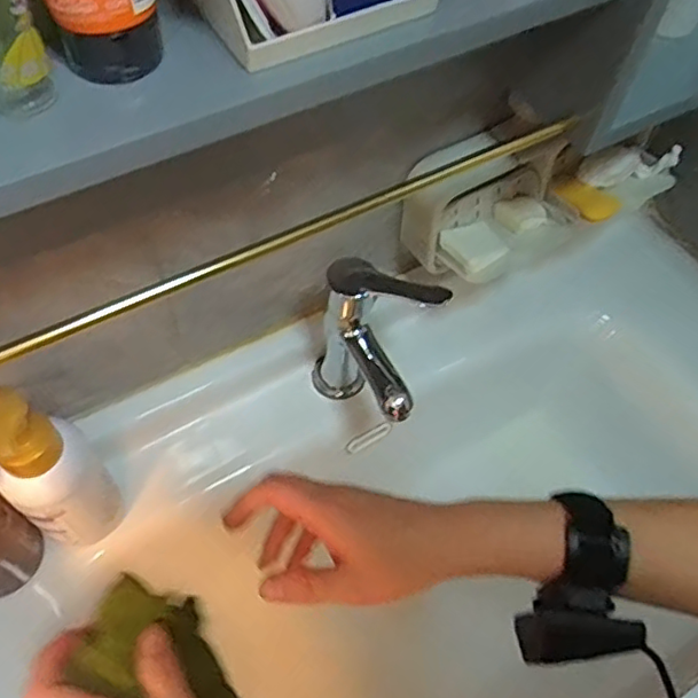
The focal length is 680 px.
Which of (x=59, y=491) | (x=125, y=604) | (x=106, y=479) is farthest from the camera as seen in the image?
(x=106, y=479)

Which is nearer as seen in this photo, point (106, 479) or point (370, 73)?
point (370, 73)

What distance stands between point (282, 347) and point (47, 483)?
25.1 centimetres

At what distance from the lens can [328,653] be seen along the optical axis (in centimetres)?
68.4

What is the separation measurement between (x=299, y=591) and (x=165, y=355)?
0.301m

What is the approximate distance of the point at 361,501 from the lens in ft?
1.336

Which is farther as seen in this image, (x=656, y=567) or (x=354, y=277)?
(x=354, y=277)

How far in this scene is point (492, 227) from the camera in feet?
2.134

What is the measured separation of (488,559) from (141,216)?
0.337 m

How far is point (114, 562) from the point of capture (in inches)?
25.91

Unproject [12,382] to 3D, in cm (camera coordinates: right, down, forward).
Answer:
(-27.8, 2.8, 55.1)

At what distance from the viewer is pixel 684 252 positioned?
79.5 cm

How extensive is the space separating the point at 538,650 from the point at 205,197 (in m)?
0.388

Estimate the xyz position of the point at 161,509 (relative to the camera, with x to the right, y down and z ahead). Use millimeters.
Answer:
(-190, 162, 674)

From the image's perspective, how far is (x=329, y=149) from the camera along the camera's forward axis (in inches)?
22.54

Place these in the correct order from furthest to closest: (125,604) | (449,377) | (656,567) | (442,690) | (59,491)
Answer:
1. (449,377)
2. (442,690)
3. (59,491)
4. (656,567)
5. (125,604)

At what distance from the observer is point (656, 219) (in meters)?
0.823

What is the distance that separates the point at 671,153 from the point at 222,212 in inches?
17.11

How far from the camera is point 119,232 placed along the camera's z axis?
0.492 metres

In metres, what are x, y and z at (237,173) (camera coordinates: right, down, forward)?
(-0.088, -0.137, 0.537)

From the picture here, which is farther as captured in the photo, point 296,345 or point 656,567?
point 296,345

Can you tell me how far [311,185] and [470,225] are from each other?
0.523ft

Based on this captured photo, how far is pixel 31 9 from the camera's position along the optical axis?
303 mm
